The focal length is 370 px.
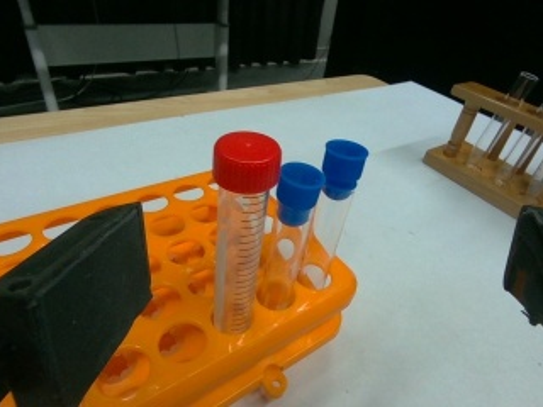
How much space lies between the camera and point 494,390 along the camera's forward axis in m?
0.191

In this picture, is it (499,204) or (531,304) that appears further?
(499,204)

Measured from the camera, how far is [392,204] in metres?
0.318

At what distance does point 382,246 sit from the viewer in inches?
10.79

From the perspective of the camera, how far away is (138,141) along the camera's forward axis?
1.166 ft

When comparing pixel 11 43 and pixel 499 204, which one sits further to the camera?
pixel 11 43

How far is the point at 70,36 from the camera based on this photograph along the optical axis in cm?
145.0

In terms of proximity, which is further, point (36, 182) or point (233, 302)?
point (36, 182)

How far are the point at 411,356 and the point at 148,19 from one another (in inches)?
78.93

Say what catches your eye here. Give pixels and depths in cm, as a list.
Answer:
- orange rack (179, 255): 18.6 cm
- red-capped tube (246, 160): 10.6 cm

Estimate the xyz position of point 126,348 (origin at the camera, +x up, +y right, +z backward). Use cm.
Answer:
(-5.5, -5.5, -14.2)

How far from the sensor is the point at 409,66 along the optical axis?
1.181 meters

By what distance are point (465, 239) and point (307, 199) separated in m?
0.221

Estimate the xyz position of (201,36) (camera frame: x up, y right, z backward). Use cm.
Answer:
(77.4, -32.4, -172.3)

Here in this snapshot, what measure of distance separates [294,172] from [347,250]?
152 mm

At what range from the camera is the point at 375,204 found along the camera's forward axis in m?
0.315

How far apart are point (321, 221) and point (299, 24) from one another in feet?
8.325

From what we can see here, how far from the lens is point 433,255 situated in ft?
0.891
